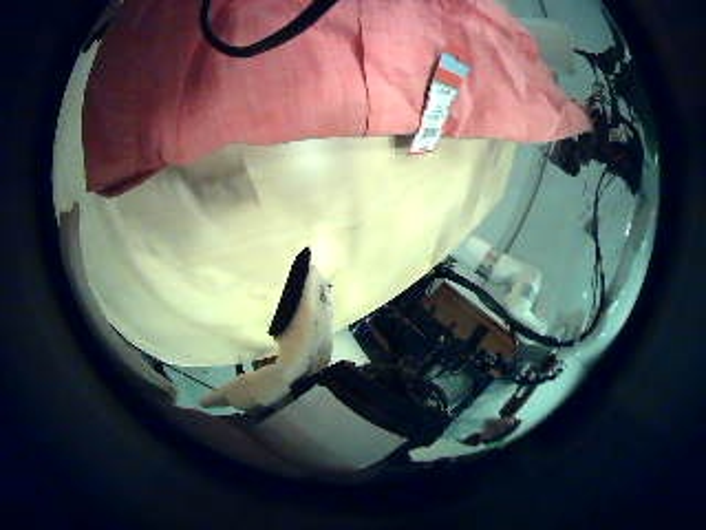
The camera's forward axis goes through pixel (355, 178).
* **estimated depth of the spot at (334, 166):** 12.0 cm
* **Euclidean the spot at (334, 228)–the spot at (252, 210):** 6.8 cm
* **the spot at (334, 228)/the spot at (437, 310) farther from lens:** The spot at (437, 310)
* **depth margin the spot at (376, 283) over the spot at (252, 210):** 12.2 cm
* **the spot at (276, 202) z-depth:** 10.6 cm
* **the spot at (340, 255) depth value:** 15.7 cm
